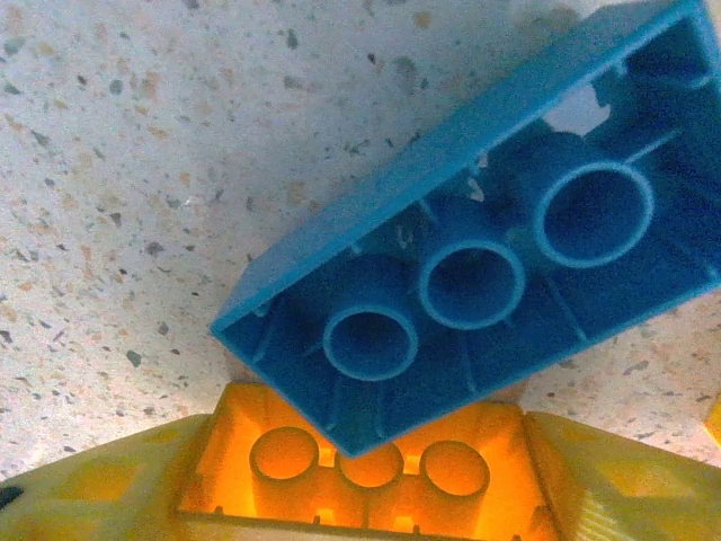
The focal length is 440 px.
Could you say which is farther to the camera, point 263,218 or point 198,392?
point 198,392

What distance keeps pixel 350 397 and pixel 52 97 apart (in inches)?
2.63

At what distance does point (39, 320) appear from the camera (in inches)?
3.60

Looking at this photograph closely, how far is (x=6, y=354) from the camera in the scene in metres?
0.097

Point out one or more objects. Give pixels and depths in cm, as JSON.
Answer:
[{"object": "yellow-orange brick", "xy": [361, 475], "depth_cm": 7.8}, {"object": "blue brick", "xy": [473, 259], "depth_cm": 6.2}]

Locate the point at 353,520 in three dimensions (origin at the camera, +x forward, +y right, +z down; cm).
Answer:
(7.4, -0.2, 4.2)

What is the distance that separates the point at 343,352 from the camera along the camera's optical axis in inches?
2.47

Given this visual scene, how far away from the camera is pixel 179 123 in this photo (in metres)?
0.070

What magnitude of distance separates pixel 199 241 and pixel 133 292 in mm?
19

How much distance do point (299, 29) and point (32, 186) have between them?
5.5cm

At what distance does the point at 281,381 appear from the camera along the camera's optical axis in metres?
0.063

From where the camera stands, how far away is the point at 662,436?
9.6 cm

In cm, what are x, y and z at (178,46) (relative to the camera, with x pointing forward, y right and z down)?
(6.4, -2.7, -3.4)

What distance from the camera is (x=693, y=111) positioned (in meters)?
0.048

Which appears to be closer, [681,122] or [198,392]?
[681,122]

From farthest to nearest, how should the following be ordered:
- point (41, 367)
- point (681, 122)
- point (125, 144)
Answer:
point (41, 367) > point (125, 144) > point (681, 122)

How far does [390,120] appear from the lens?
0.221 ft

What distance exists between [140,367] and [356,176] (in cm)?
6.5
